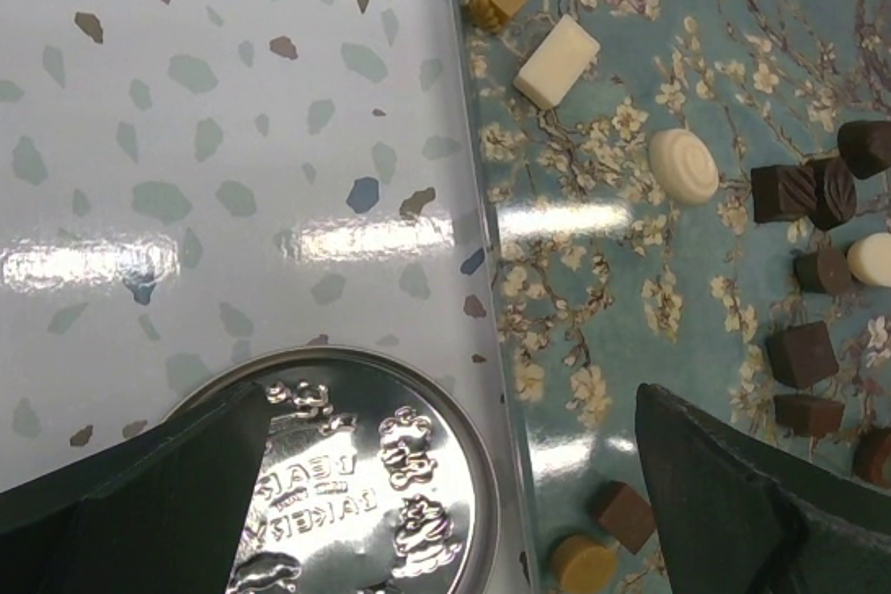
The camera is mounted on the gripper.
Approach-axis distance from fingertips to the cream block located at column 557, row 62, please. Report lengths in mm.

About 166 millimetres.

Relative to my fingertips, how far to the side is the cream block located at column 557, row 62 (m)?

Right 0.04 metres.

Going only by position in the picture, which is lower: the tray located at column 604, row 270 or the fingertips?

The fingertips.

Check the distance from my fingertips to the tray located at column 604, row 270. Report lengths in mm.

About 153 millimetres.

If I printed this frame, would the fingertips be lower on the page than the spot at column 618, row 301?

Yes.

